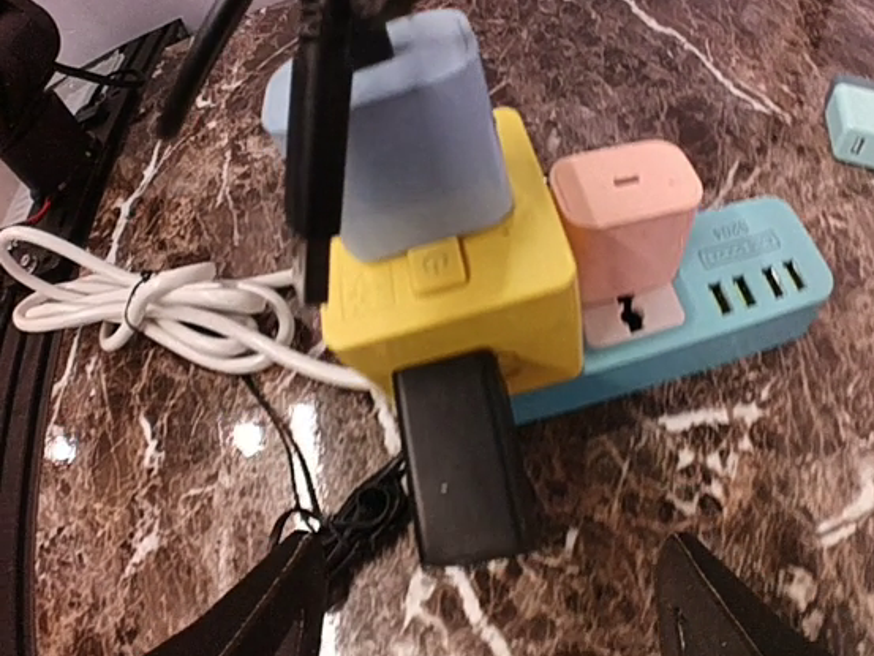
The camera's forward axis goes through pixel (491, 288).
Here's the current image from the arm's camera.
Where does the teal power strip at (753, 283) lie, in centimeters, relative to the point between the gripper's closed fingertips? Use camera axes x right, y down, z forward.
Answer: (9.0, -5.4, 7.9)
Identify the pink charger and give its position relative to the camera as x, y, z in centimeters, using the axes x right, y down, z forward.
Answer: (3.7, -2.5, 14.5)
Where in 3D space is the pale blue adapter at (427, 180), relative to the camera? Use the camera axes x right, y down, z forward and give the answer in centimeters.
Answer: (-1.3, -2.1, 10.6)
